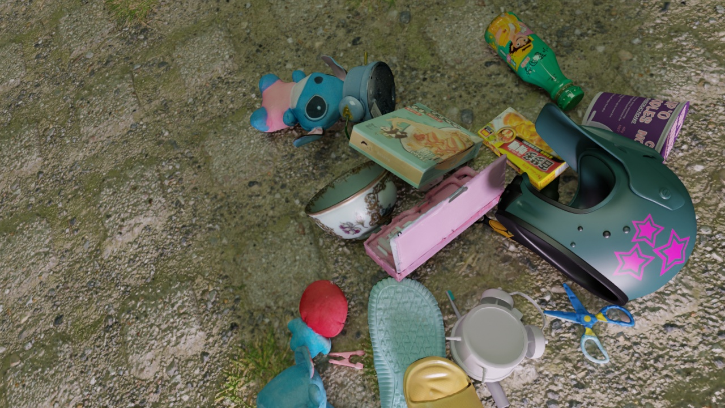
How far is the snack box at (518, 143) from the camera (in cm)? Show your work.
Edges: (492, 119), (559, 175)
Physical size ≈ 14.6 cm
Apparent size = √((559 - 492)² + (175 - 119)²) = 87 px
Focal length ≈ 520 px
Depth = focal length · physical size / apparent size = 520 · 14.6 / 87 = 87.3 cm
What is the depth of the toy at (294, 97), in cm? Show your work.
Edges: (250, 117), (339, 117)
Physical size ≈ 16.8 cm
Apparent size = 339 - 250 = 89 px
Depth = focal length · physical size / apparent size = 520 · 16.8 / 89 = 98.2 cm
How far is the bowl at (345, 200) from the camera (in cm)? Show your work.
Edges: (322, 229), (391, 174)
Physical size ≈ 14.8 cm
Apparent size = √((391 - 322)² + (229 - 174)²) = 88 px
Depth = focal length · physical size / apparent size = 520 · 14.8 / 88 = 87.5 cm
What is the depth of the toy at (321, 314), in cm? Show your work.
Edges: (326, 280), (293, 351)
Physical size ≈ 12.7 cm
Apparent size = √((326 - 293)² + (351 - 280)²) = 78 px
Depth = focal length · physical size / apparent size = 520 · 12.7 / 78 = 84.7 cm
